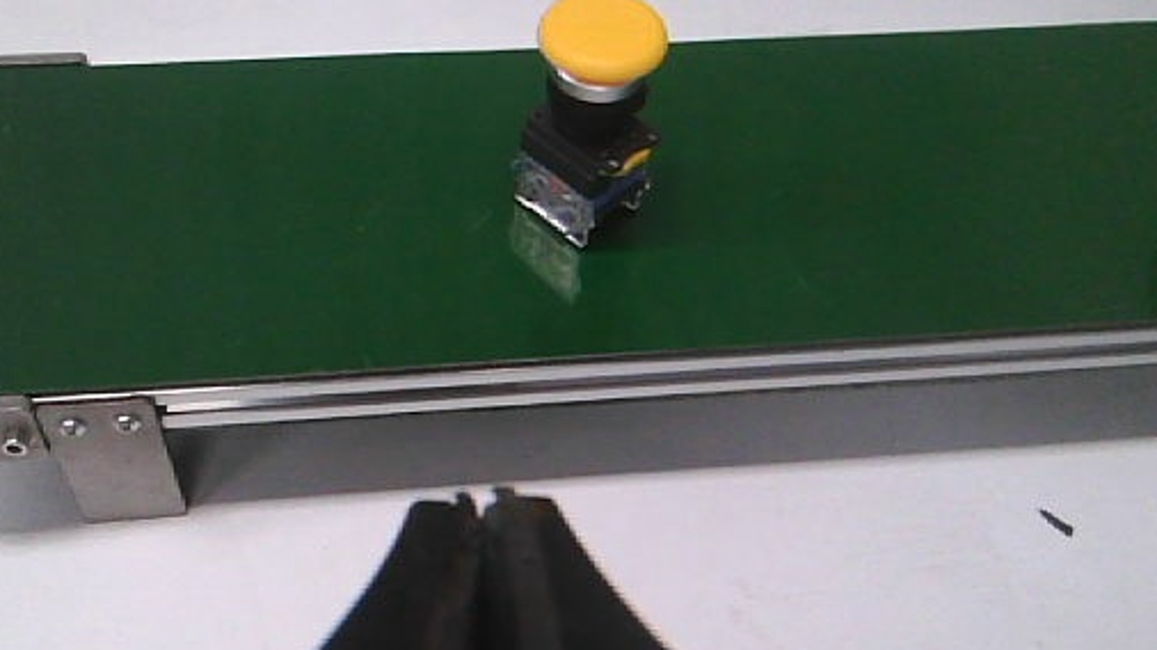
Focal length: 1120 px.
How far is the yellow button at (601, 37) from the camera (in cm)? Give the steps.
Actual size: about 3.6 cm
Edges: (540, 37), (666, 37)
Apparent size = 666 - 540 = 126 px
Depth = focal length * actual size / apparent size = 1120 * 3.6 / 126 = 32.0 cm
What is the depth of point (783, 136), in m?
0.41
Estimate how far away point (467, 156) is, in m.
0.40
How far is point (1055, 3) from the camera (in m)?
0.58
